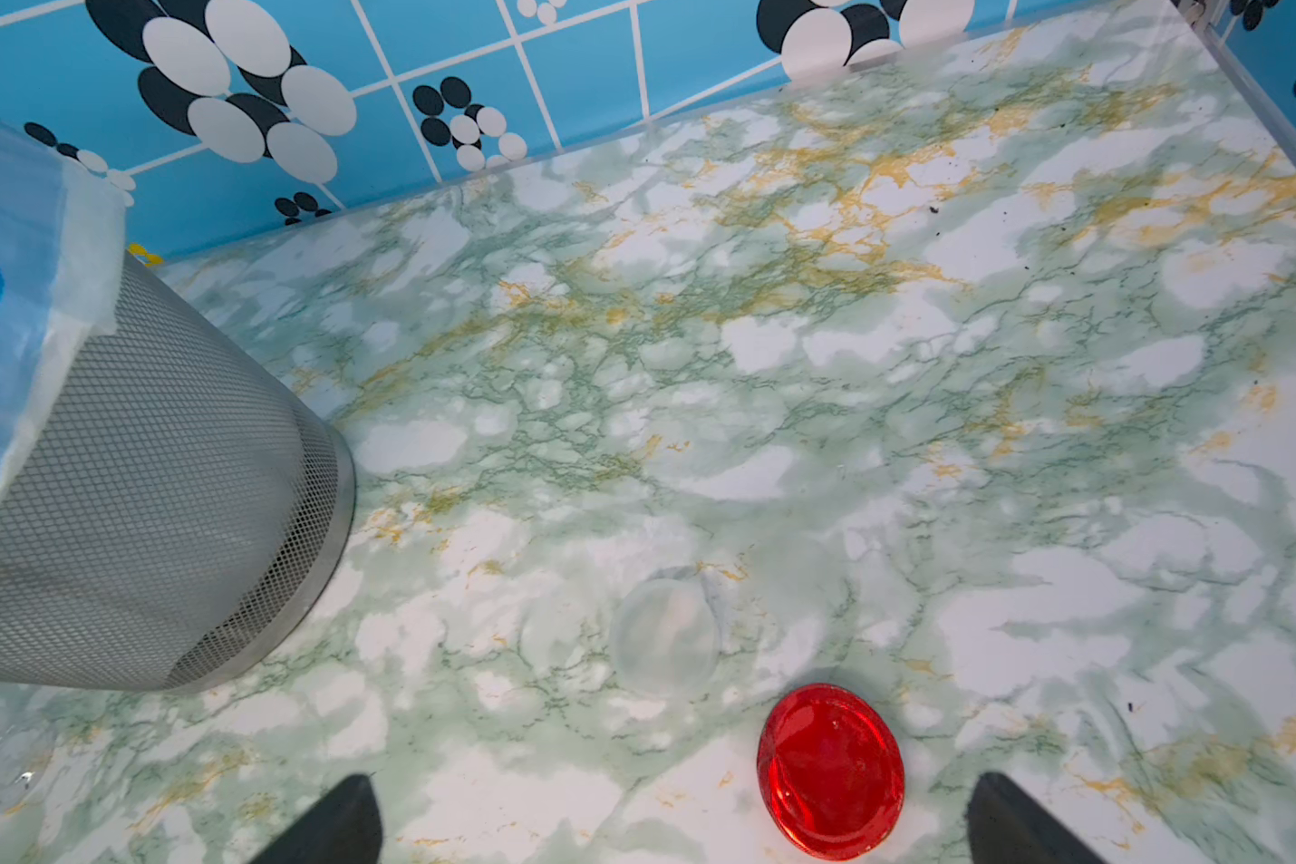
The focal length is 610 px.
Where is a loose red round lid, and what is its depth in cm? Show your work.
Pixel: (833, 771)
Edge pixels: (765, 804), (894, 739)
Span in pixels = √((894 − 765)² + (804 − 739)²) = 144 px
Real span ≈ 6.1 cm
Depth = focal length × real span ÷ span in pixels = 610 × 6.1 ÷ 144 = 25.8 cm
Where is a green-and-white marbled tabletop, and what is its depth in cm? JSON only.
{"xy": [978, 402], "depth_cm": 33.4}
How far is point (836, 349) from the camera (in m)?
0.369
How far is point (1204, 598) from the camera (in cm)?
26.9
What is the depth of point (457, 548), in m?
0.366
